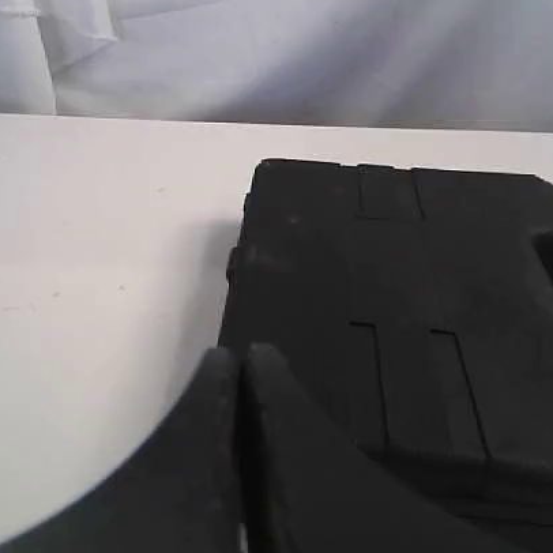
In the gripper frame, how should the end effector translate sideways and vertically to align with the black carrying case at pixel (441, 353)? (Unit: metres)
0.087 m right / 0.074 m down.

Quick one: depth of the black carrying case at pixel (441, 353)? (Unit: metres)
About 0.289 m.

